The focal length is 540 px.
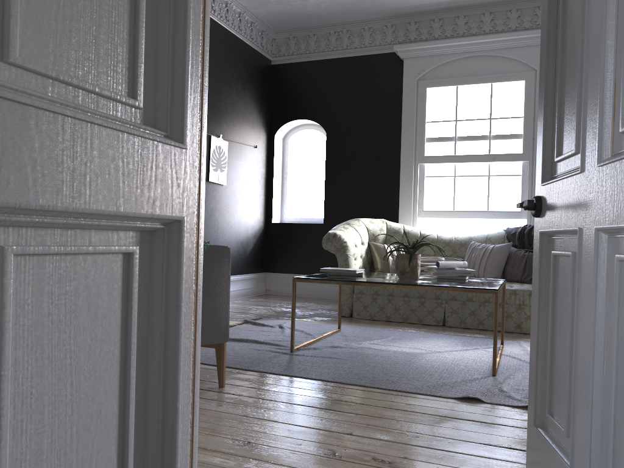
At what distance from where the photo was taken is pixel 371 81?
24.8 ft

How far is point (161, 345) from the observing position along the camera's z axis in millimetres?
1208

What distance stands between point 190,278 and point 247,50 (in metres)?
6.80

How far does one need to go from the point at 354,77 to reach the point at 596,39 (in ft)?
21.2

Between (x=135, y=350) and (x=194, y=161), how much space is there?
1.48ft

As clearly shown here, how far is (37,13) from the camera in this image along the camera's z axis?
2.99ft

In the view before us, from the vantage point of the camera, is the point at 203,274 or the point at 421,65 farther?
the point at 421,65

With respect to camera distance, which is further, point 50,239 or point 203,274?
point 203,274

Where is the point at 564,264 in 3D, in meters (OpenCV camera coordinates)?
(0.80, 0.06, 1.71)

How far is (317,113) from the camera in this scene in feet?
25.8

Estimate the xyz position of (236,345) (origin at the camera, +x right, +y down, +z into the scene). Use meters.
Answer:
(-0.58, 0.78, 4.18)

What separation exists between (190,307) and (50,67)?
591mm

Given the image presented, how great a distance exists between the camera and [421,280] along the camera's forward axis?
403 cm

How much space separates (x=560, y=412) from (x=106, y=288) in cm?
142

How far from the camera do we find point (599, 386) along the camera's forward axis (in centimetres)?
140

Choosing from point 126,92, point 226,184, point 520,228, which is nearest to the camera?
point 126,92

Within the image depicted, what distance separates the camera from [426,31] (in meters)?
7.22

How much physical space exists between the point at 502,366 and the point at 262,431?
2.06m

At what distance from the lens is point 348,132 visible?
7.69 m

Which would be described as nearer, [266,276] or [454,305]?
[454,305]

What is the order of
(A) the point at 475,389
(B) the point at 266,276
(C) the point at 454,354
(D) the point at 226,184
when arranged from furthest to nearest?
(B) the point at 266,276 → (D) the point at 226,184 → (C) the point at 454,354 → (A) the point at 475,389

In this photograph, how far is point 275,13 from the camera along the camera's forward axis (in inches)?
290

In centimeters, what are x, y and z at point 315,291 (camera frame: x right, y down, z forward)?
(6, 68, 783)
